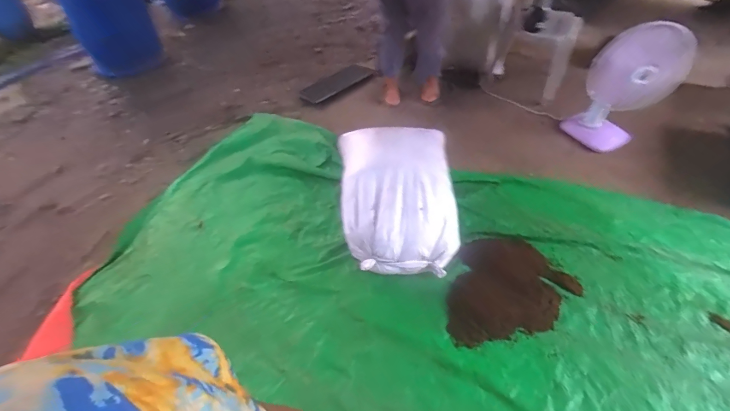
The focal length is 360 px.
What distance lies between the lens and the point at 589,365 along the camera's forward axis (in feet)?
4.38

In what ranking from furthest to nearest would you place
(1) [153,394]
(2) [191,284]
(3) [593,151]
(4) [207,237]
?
(3) [593,151], (4) [207,237], (2) [191,284], (1) [153,394]

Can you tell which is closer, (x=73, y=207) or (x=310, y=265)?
(x=310, y=265)

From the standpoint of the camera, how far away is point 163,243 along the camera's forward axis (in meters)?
1.71

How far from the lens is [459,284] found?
5.047ft

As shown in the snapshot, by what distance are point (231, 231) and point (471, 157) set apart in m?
1.53

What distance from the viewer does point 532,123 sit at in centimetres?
224.6

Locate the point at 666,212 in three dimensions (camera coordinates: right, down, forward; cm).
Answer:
(147.6, 3.5, 176.4)

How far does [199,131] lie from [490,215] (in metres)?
1.91

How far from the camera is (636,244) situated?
163.8 cm

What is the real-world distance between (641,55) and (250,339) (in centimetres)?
207.1

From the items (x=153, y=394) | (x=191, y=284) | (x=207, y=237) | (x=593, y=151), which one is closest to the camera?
(x=153, y=394)

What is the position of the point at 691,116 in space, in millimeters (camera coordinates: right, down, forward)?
(1817, -493, 2001)

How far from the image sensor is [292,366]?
1.29 meters

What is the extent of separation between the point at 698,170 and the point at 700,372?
1277mm

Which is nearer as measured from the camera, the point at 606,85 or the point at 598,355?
the point at 598,355

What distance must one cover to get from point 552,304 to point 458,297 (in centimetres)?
36.9

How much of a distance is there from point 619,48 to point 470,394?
5.364 ft

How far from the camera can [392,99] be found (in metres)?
2.33

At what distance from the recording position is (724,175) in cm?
197.4

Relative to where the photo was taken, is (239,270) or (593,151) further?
(593,151)

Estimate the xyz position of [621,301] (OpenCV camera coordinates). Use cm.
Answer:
(105.1, 39.1, 147.3)

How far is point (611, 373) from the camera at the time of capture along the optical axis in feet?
4.31
